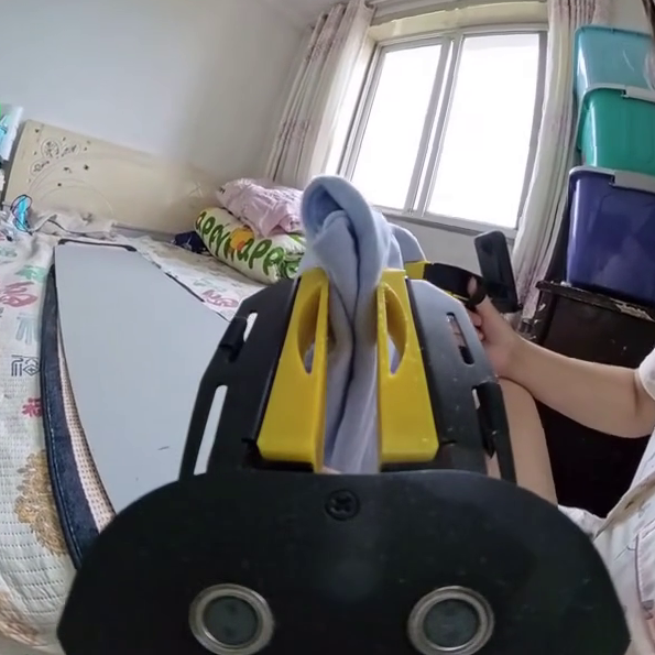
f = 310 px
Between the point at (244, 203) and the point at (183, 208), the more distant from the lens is the point at (183, 208).
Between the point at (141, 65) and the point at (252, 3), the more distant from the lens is the point at (252, 3).
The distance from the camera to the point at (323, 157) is 2.5 meters.
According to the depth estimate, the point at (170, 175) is 2.4 meters from the camera.
